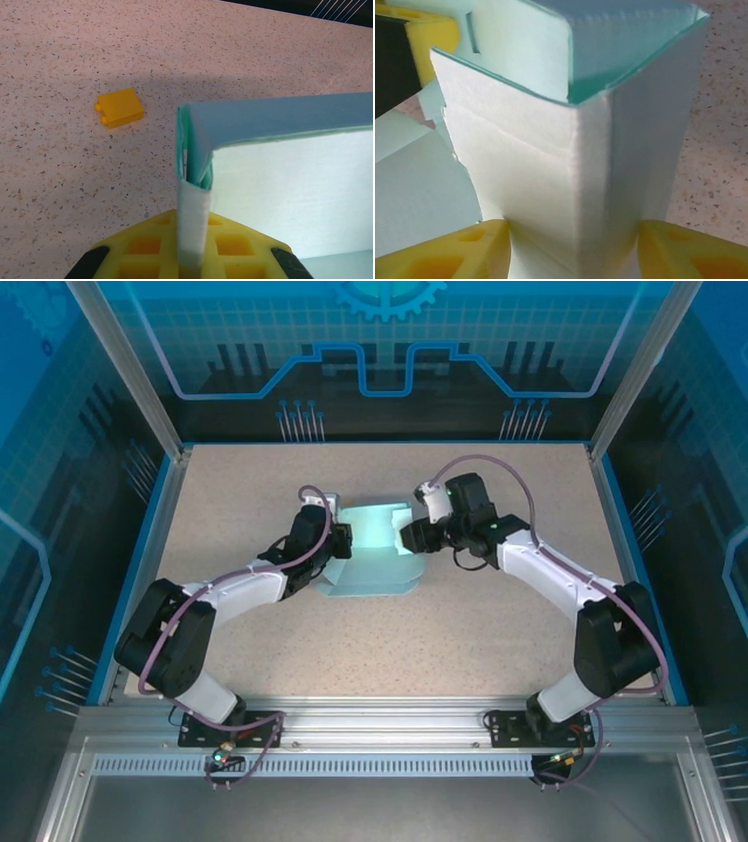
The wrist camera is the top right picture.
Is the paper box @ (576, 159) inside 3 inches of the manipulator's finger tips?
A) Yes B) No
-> A
